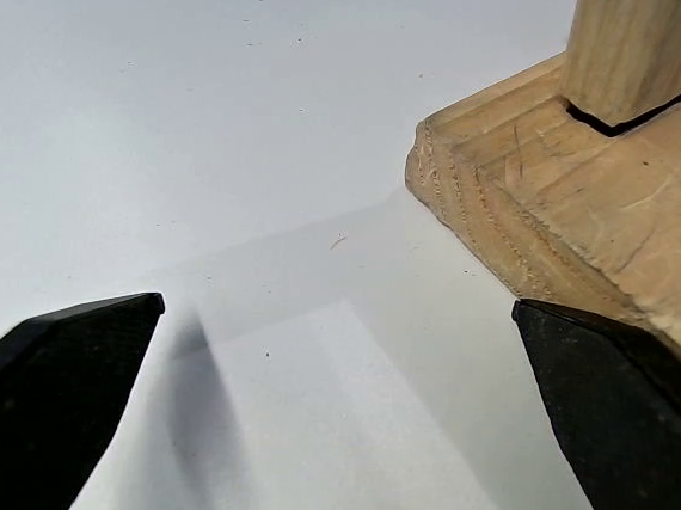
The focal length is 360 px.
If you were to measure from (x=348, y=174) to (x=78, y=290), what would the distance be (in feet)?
0.32

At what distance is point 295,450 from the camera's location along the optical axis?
0.295 ft

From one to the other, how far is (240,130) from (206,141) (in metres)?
0.01

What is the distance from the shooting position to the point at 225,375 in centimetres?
10.1

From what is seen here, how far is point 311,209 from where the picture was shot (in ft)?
0.42

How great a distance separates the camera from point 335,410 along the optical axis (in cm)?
9.4

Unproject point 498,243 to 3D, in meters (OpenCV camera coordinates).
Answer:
(0.046, -0.003, 0.104)

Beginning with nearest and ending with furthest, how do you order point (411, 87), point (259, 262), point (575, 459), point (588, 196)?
1. point (575, 459)
2. point (588, 196)
3. point (259, 262)
4. point (411, 87)

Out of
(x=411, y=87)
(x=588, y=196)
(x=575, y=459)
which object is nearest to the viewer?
(x=575, y=459)

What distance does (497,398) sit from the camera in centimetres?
9.3

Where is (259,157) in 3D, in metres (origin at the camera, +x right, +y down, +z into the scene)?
(-0.031, -0.037, 0.143)

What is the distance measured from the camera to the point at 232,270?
0.389 feet

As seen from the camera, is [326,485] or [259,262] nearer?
[326,485]

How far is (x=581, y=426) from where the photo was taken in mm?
68

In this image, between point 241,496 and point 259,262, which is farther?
point 259,262

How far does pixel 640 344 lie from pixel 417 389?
0.05 meters

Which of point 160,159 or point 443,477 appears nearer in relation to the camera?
point 443,477

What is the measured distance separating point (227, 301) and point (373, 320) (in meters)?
0.05

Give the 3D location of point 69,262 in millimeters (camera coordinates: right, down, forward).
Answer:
(-90, 3, 123)

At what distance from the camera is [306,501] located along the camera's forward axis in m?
0.08

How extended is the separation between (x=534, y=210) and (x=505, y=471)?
0.06m

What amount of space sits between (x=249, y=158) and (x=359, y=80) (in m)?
0.06

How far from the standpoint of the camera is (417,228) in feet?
0.40
